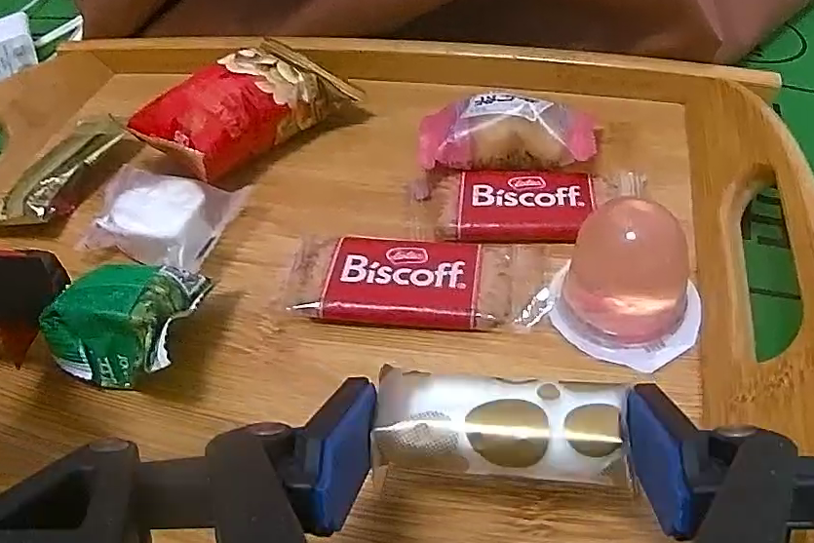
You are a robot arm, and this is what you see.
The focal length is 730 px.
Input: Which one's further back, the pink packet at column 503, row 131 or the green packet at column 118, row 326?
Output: pink packet
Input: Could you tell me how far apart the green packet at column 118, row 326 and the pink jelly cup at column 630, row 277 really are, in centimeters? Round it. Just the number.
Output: 14
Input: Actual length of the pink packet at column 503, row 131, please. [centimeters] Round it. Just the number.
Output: 7
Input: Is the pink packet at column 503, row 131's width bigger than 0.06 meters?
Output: No.
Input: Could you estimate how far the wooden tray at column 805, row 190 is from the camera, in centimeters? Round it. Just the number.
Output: 21
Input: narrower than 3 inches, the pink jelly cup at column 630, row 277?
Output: Yes.
